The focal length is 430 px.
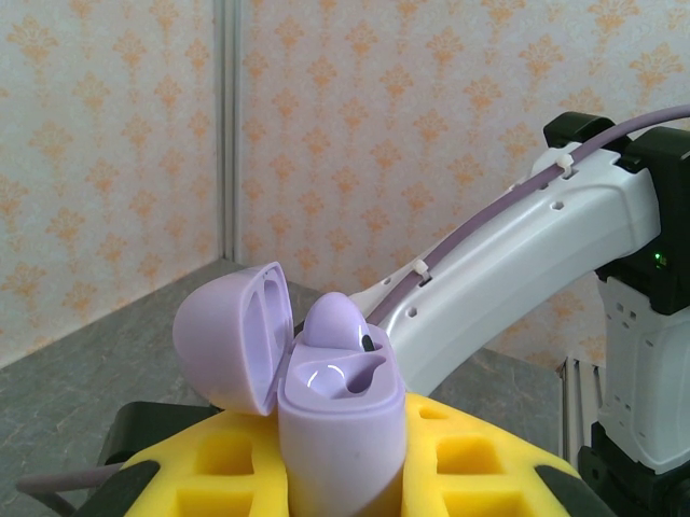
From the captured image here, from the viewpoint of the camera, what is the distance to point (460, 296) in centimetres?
21.8

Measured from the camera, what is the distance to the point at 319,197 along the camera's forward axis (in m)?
0.842

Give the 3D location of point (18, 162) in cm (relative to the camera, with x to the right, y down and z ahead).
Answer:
(-42.0, -12.8, 55.0)

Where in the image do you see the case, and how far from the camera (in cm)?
[343,431], 5.9 cm

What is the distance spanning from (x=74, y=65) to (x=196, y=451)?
2.238 feet

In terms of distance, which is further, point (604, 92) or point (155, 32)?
point (155, 32)

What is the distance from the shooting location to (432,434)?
0.233ft

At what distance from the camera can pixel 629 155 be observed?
0.698ft

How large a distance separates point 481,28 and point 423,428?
0.696 m

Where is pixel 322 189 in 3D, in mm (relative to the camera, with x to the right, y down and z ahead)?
(-33, -138, 833)

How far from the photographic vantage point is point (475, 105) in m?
0.664

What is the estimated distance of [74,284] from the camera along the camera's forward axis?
67.0 cm

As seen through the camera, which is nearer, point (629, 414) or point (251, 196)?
point (629, 414)

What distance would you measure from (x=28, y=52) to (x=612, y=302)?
69.1 centimetres

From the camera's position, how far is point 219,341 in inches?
2.56

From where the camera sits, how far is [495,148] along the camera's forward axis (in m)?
0.674

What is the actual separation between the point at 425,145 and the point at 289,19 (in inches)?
12.96

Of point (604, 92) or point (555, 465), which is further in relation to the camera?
point (604, 92)
